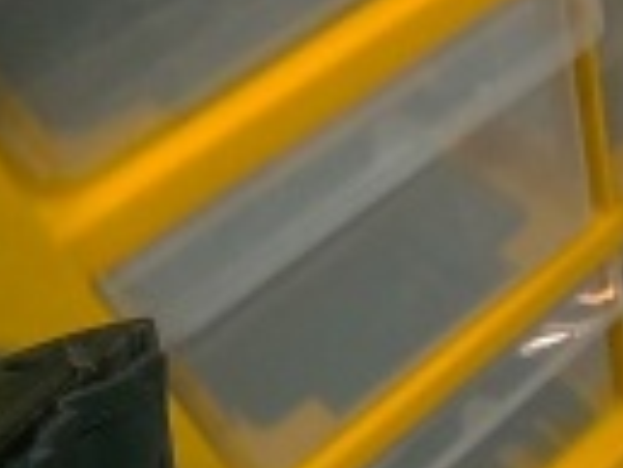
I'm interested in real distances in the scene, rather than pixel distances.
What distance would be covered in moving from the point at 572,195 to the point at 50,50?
13.6 centimetres

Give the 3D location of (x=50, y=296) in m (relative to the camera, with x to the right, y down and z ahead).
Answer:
(-0.041, 0.011, 0.188)

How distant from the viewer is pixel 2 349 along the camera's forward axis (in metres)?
0.19

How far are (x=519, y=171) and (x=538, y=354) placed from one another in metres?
0.06

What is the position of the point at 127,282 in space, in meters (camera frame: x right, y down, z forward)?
(-0.030, 0.009, 0.196)

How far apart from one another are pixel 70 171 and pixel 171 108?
0.02 meters

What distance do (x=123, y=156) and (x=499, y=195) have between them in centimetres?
9.3

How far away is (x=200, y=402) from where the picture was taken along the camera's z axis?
225mm

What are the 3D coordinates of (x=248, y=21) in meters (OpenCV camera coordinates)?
(-0.009, -0.036, 0.192)

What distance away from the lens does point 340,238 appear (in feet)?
0.74

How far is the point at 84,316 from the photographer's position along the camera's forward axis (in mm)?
192

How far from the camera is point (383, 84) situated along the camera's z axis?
0.666ft

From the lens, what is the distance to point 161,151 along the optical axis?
0.19 metres

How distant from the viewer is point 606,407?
0.34 meters

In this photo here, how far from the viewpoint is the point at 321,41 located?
19.9 cm

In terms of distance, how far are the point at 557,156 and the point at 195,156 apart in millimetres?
101

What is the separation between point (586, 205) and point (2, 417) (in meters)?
0.21

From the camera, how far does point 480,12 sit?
0.687 feet
